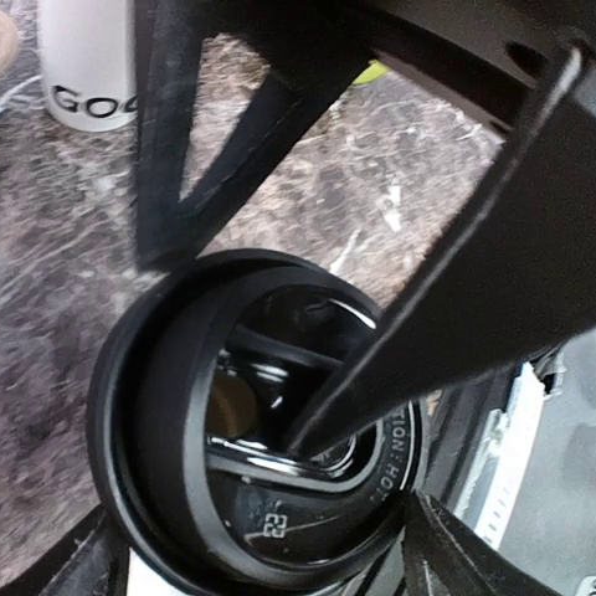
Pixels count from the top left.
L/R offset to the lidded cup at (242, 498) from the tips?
left 0.5 centimeters
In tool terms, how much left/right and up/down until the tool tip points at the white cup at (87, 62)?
left 8.1 centimeters, then up 11.9 centimeters
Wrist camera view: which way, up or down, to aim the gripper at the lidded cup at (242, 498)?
up
